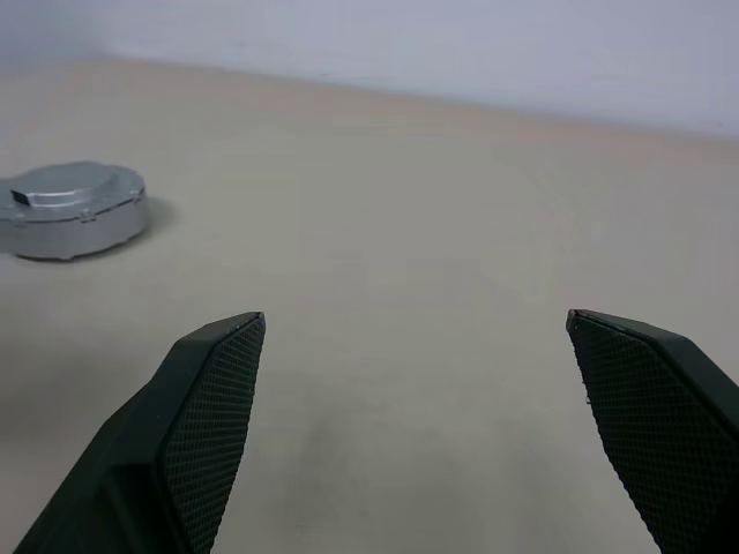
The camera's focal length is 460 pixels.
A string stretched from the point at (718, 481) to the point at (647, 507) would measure 2 cm.
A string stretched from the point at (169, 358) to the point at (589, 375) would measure 8 cm.
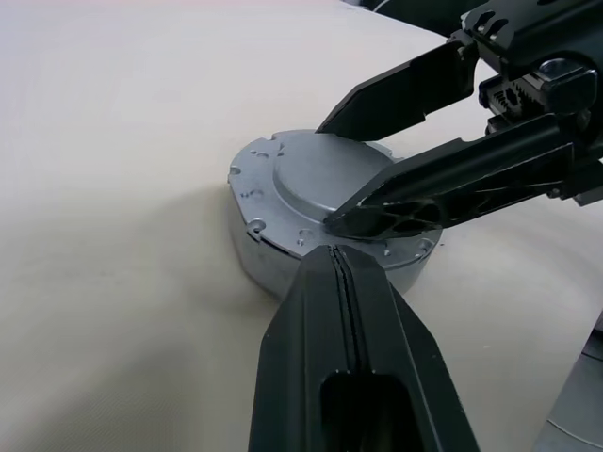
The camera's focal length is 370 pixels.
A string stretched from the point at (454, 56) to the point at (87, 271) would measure 17 cm.
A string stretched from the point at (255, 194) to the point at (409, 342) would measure 10 cm.
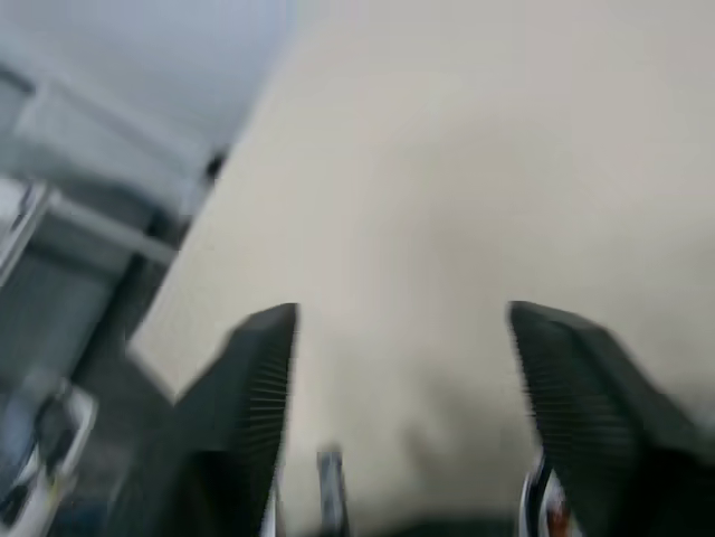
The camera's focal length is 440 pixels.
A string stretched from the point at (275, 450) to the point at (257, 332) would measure 2 cm.
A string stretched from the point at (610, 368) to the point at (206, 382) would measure 6 cm.
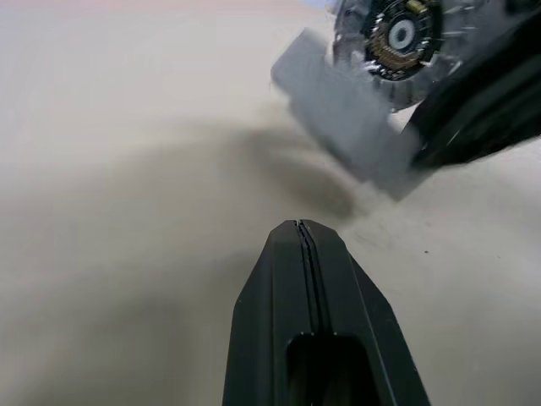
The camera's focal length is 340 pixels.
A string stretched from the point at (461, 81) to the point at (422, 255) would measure 9 cm.
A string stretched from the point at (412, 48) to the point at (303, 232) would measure 10 cm.
